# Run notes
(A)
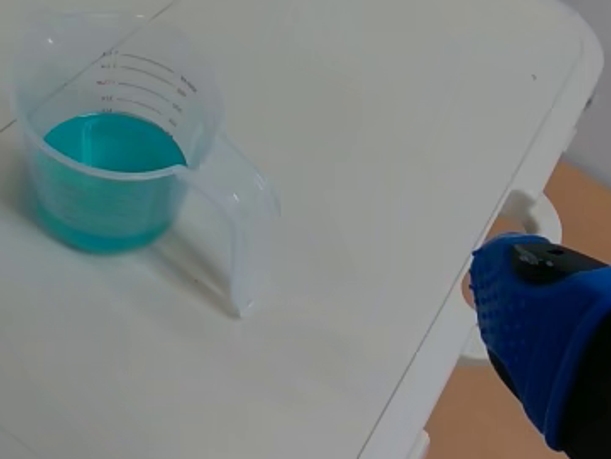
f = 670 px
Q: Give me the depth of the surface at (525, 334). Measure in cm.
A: 10.2
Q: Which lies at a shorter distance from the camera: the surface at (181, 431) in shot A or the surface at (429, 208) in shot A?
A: surface at (181, 431) in shot A
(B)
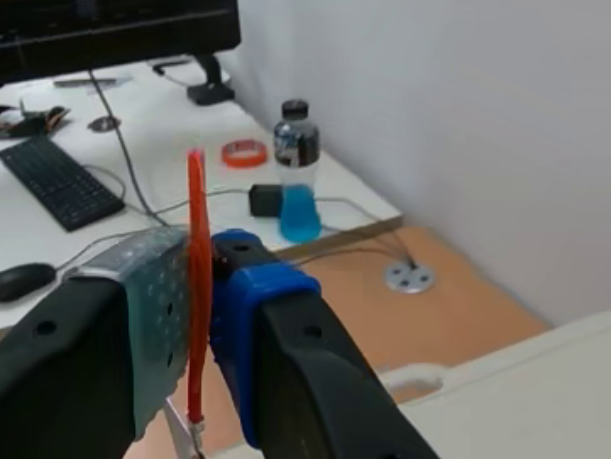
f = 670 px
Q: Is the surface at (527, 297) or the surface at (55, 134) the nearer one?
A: surface at (527, 297)
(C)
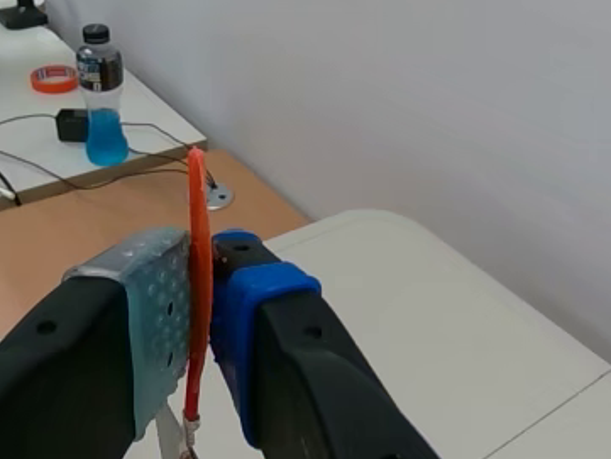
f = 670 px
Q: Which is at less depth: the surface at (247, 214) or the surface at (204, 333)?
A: surface at (204, 333)
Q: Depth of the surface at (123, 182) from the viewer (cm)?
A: 104.7
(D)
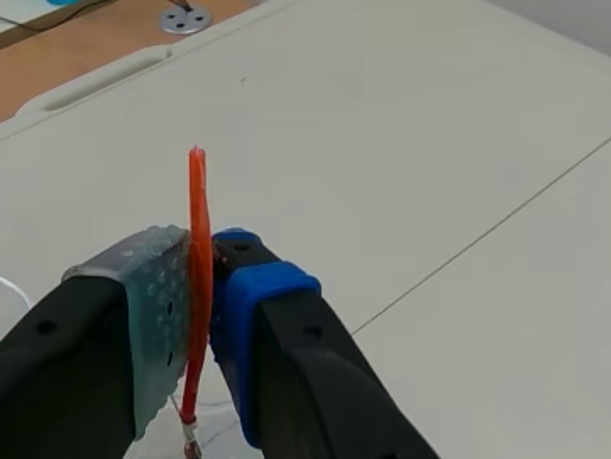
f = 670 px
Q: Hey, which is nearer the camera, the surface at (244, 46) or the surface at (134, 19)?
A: surface at (244, 46)
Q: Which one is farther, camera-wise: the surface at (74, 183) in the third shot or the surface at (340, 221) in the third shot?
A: surface at (74, 183) in the third shot
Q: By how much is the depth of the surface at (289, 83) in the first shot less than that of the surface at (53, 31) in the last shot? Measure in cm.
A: 45.5
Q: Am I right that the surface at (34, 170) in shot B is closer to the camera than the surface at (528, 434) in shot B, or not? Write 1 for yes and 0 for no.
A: 0
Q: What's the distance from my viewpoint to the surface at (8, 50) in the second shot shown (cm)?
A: 121.1
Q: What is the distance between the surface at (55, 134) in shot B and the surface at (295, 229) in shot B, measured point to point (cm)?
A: 68.4
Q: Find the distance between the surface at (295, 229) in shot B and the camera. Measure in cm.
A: 105.7
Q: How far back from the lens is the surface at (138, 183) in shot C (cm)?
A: 104.7
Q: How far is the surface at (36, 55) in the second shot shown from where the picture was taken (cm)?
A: 123.4
